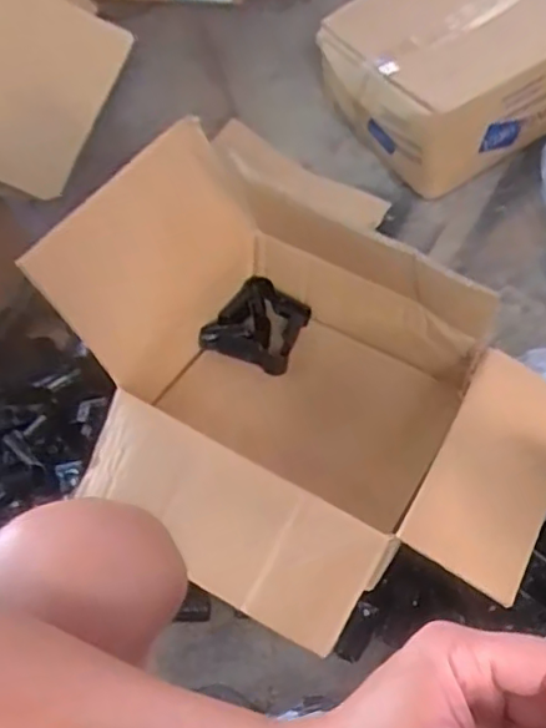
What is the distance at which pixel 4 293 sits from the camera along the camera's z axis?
3.437 ft

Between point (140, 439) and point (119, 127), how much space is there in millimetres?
795

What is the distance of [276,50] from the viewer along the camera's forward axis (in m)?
1.34

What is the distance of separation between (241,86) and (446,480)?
2.898 feet

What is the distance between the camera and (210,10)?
151.0 centimetres

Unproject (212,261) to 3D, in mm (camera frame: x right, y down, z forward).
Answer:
(-58, -101, 836)

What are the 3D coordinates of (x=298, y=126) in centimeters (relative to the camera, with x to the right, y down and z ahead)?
(5.4, -36.6, 128.3)

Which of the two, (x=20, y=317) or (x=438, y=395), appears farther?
(x=20, y=317)

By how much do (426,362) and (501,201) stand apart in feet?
1.23

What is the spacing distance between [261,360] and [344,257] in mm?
152

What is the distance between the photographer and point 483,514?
0.70m

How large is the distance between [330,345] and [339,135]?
414mm

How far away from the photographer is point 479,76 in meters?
1.17

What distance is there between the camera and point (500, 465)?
2.368 ft

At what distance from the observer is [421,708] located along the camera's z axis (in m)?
0.25

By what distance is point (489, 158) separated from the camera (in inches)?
44.99

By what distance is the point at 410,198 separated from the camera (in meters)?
1.13

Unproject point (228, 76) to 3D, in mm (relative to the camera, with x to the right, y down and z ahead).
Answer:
(-60, -465, 1382)

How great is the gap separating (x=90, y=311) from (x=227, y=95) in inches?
28.45
